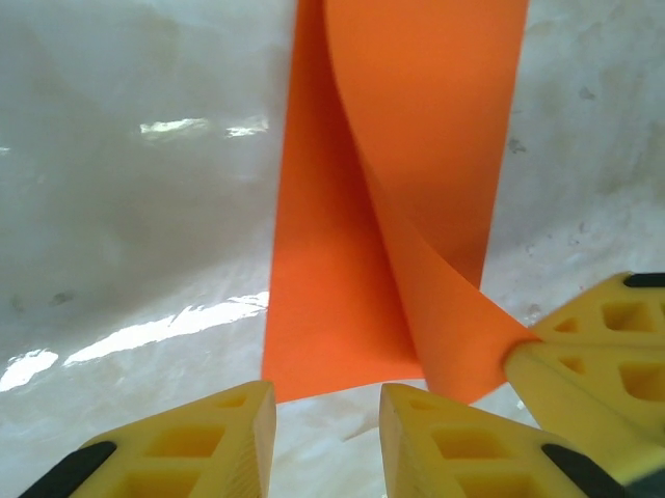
<question>how far away is point 386,161 from the camera in this shot
I need it in cm. Format: JSON</question>
<answer>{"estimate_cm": 14.4}</answer>
<question>Let me know the depth of point 331,194. I need it in cm. Format: JSON</question>
<answer>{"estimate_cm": 13.6}</answer>
<question>depth from camera for point 422,386
I need it in cm. Format: JSON</question>
<answer>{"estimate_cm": 18.6}</answer>
<question>Is point 357,47 more than 20 centimetres from where the picture was taken? Format: JSON</question>
<answer>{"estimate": false}</answer>
<question>Tell me the distance between point 331,194 and point 225,171. I need it in cm. Format: JSON</question>
<answer>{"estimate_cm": 3.6}</answer>
